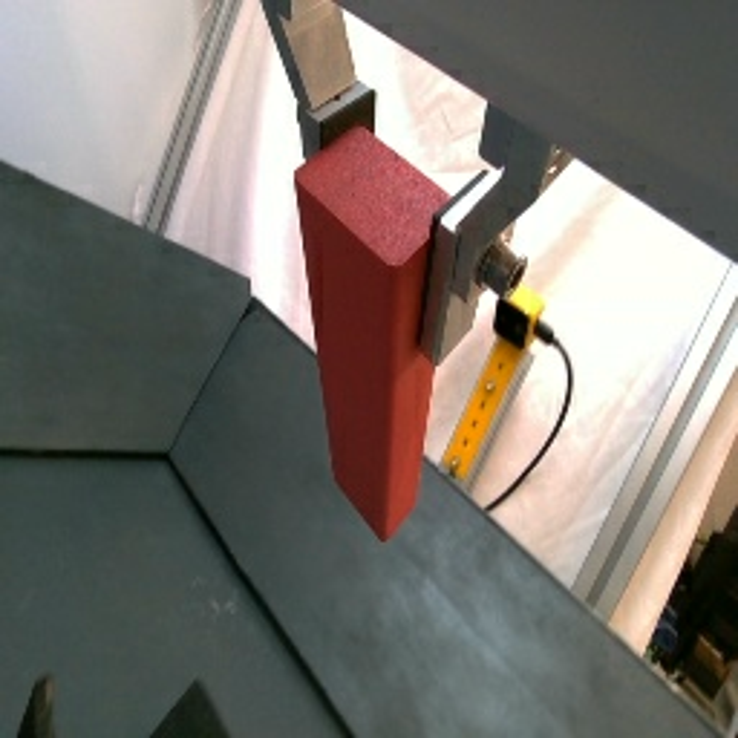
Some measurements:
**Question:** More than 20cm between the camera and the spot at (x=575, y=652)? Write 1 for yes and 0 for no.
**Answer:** 1

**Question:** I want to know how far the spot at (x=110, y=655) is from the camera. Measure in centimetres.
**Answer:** ~31.0cm

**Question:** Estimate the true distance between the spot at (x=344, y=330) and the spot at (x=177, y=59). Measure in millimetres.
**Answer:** ~1004mm

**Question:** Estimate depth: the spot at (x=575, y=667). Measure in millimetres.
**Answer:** ~378mm

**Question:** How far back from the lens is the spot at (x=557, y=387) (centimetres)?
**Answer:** ~53.8cm

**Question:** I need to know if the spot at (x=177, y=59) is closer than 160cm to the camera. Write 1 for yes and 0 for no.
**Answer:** 1

